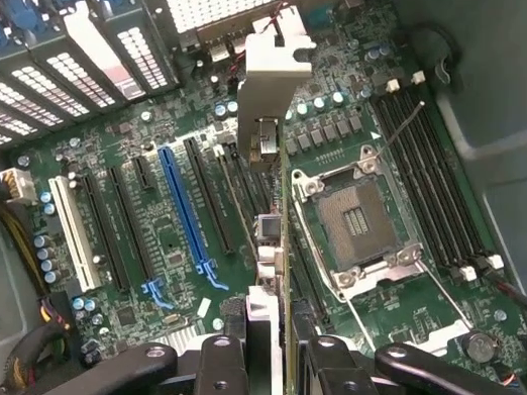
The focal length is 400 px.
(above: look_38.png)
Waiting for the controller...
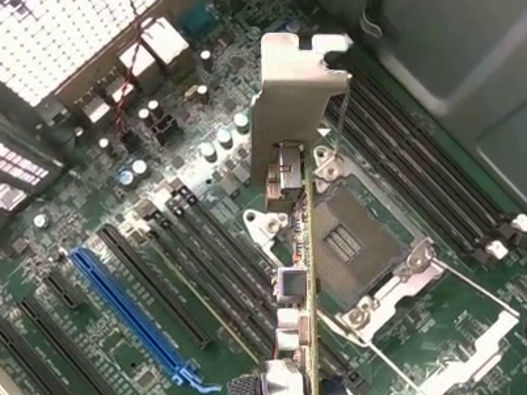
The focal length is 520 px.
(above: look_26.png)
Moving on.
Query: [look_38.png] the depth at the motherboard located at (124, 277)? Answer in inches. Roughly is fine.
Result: 11 inches
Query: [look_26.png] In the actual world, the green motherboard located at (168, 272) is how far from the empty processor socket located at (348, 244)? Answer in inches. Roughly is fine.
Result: 4 inches
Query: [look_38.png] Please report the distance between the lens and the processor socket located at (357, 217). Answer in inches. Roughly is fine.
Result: 12 inches
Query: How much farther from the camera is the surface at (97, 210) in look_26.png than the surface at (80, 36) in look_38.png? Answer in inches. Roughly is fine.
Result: 4 inches
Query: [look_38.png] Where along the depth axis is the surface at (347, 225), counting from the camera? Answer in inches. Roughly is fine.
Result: 12 inches
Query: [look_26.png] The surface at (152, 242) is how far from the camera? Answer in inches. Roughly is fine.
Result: 11 inches
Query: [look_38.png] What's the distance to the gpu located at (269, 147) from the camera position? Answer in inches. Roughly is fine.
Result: 6 inches
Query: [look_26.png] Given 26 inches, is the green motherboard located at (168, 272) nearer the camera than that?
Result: yes
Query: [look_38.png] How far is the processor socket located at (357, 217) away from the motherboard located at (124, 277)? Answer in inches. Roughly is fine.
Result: 7 inches
